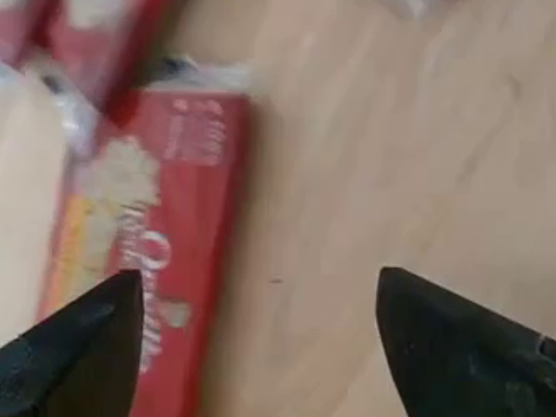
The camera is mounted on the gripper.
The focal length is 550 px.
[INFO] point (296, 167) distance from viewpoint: 7.4in
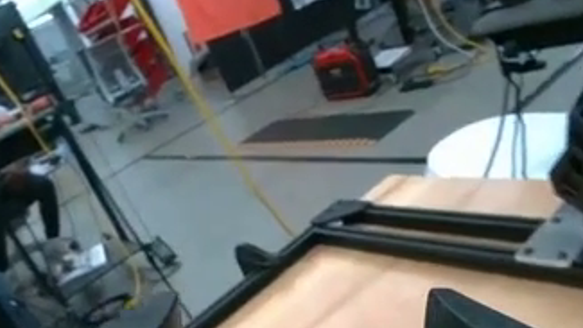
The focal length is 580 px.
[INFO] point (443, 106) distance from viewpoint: 143.5in
